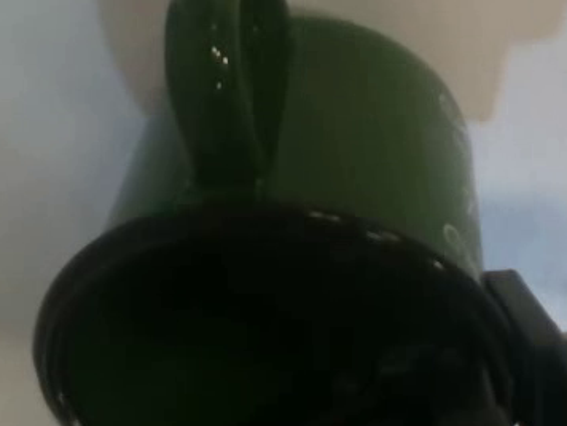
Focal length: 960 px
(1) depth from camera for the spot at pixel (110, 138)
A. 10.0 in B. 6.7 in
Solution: A
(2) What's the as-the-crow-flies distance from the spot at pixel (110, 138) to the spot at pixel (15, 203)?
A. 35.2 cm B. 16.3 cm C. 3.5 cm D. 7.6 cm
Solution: C
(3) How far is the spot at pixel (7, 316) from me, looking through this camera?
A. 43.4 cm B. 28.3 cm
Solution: B
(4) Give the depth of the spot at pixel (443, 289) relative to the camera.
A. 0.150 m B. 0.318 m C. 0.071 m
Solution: A
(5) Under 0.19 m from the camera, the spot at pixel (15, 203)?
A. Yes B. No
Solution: B
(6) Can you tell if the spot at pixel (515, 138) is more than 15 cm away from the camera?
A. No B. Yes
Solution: B
